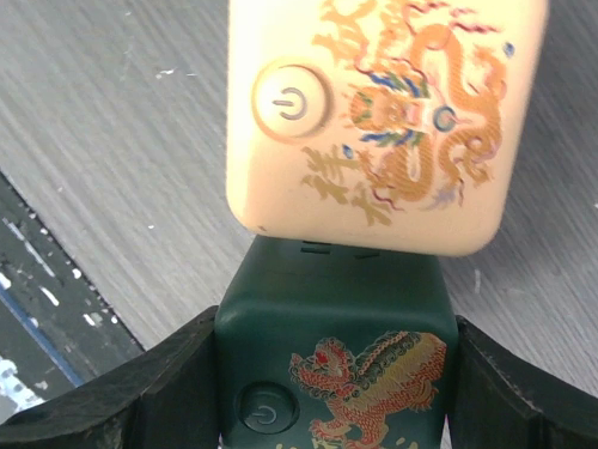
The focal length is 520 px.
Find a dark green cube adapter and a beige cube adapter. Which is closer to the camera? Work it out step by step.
Dark green cube adapter: pixel (336, 329), depth: about 11.3 cm
Beige cube adapter: pixel (383, 56), depth: about 8.9 cm
Depths: 8.9 < 11.3
Closer to the camera: beige cube adapter
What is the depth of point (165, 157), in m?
0.226
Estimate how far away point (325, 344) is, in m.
0.115
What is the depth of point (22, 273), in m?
0.286
